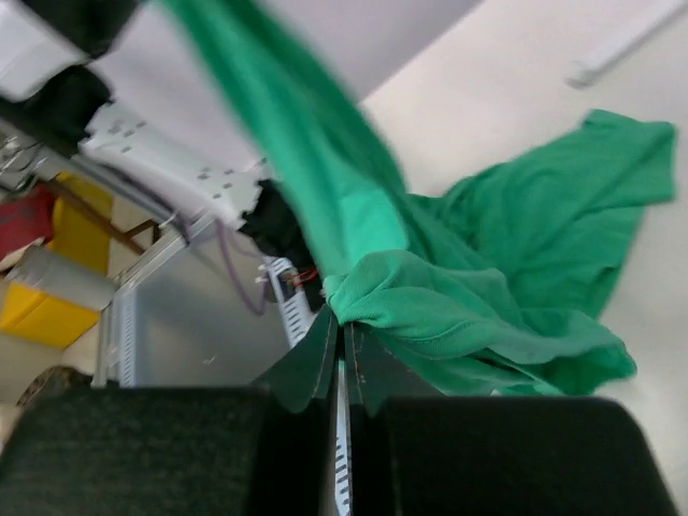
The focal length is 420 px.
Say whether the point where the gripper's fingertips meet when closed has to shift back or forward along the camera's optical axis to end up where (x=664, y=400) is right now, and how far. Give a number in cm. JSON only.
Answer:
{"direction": "forward", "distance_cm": 19.5}

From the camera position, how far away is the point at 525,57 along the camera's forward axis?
598 mm

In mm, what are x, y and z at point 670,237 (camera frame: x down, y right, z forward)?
(-25, 310, 396)

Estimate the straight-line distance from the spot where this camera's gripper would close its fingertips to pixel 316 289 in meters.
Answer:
0.458

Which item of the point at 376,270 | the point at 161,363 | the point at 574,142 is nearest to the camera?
the point at 376,270

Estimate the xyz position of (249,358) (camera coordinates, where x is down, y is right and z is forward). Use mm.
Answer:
(142, -142, 626)

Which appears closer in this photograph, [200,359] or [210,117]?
[200,359]

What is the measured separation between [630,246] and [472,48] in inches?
16.58

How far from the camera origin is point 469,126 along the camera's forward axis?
59.5 cm

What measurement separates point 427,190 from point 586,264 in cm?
23.8

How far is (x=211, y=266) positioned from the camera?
2.591 feet

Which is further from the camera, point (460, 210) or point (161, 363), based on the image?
point (161, 363)

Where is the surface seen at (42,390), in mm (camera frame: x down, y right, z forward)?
(360, -857, 1175)

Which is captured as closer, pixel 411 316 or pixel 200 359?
pixel 411 316

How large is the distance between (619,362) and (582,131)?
26.2 cm

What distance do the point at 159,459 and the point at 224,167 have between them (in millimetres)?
511

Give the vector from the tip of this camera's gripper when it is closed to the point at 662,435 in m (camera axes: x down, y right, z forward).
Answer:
(0.122, 0.258, 0.187)

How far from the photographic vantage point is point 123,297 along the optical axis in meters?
0.910

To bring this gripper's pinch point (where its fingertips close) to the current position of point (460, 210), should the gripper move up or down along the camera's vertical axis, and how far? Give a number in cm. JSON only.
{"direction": "up", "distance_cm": 8.2}

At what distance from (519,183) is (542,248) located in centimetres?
8.2

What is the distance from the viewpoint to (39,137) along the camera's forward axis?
0.418 meters

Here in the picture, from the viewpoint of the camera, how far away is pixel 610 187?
42.5 cm

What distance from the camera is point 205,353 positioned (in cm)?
68.6

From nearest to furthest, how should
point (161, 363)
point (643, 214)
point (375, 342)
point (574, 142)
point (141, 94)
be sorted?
point (375, 342), point (643, 214), point (574, 142), point (141, 94), point (161, 363)

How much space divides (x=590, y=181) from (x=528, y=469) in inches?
18.88

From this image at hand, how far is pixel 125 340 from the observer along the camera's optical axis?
0.827 m

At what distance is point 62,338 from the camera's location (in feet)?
8.440
